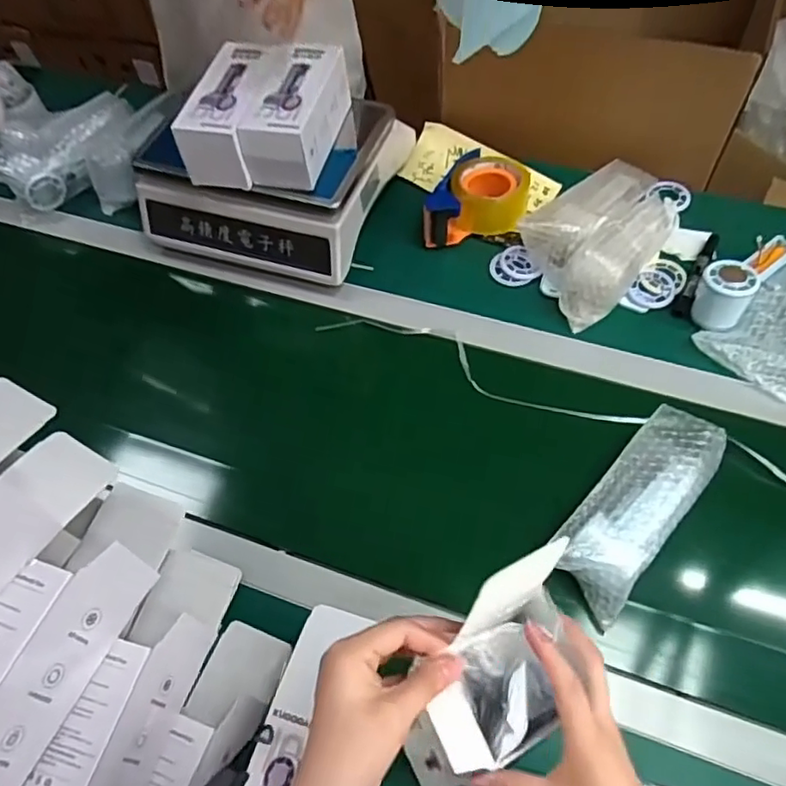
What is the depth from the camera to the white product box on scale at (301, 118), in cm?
68.7
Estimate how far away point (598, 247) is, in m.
0.68
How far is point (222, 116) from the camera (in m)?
0.66
